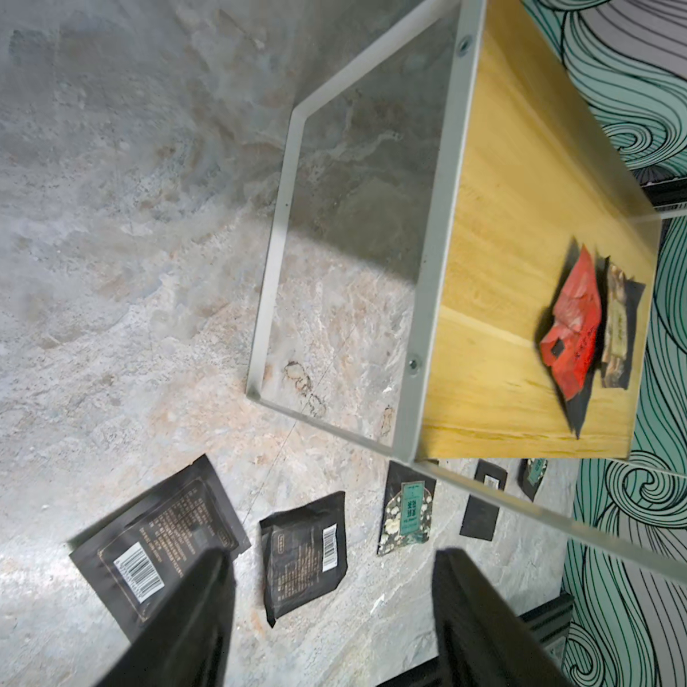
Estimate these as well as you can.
TCP to the barcode bag near x=304, y=542 along tool axis	16cm.
the barcode bag near x=304, y=542 L/R	Left.
